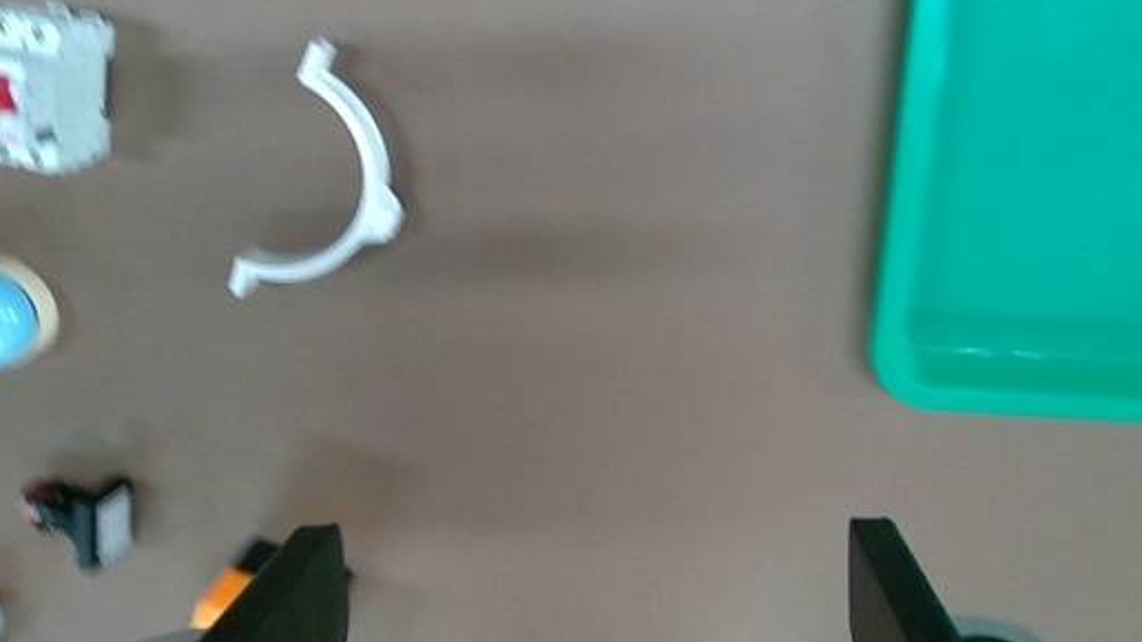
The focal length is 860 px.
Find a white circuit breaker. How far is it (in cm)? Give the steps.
Location: (25, 94)
Endpoints: (25, 166), (31, 6)
Size in pixels = √((31 - 25)² + (166 - 6)²) = 160 px
Actual size ≈ 8.1 cm
Distance from the camera = focal length × actual size / size in pixels = 860 × 8.1 / 160 = 43.5 cm
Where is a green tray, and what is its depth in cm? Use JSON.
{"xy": [1123, 222], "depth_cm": 46.5}
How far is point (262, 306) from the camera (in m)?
0.505
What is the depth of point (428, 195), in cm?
48.0
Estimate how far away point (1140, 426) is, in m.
0.499
